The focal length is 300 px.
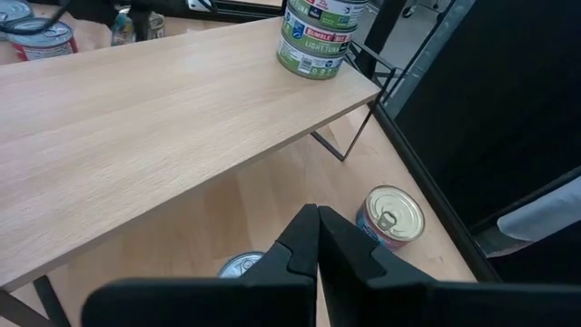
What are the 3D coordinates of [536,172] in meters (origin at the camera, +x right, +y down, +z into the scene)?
(0.960, 0.032, 1.146)

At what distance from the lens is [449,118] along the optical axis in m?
1.39

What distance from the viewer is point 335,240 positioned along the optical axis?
77 mm

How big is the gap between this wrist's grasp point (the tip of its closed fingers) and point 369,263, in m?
0.05

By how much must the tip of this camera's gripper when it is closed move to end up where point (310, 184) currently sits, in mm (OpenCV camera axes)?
(17, 13, 332)

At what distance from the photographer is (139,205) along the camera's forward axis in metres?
0.20

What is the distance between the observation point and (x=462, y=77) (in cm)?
129.8

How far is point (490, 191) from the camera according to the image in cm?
131.1

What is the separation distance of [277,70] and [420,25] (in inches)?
152.08

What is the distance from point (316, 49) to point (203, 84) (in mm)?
128

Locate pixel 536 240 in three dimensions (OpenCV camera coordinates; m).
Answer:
(0.891, 0.278, 1.060)

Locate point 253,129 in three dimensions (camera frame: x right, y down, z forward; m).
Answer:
(-0.037, -0.033, 0.278)

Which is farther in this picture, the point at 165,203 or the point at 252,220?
the point at 252,220

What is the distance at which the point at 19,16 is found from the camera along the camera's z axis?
476mm

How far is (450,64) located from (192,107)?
1.40 metres

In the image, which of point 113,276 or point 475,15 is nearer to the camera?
point 113,276

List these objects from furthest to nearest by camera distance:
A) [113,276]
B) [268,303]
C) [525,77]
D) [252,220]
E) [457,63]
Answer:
[457,63], [525,77], [252,220], [113,276], [268,303]

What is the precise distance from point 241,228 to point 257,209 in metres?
0.04

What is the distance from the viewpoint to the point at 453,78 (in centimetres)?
133.9

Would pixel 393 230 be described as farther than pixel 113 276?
Yes

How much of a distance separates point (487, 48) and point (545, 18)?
0.19m

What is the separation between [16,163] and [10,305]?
0.312ft

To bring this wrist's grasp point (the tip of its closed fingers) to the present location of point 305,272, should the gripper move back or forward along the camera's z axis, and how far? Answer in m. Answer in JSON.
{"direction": "back", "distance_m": 0.050}

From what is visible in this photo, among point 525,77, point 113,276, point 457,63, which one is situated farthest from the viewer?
point 457,63

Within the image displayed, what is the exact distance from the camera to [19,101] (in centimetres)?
23.3

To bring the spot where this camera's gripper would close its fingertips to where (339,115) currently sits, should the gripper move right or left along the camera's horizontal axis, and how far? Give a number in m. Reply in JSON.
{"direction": "right", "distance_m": 0.043}

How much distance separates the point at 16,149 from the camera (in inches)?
8.17
